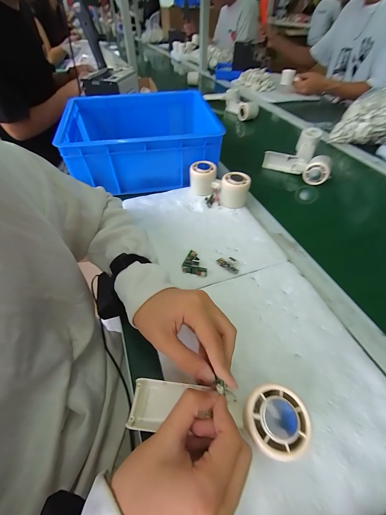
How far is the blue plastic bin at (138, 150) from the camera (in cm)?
55.4
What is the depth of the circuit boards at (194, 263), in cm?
36.6
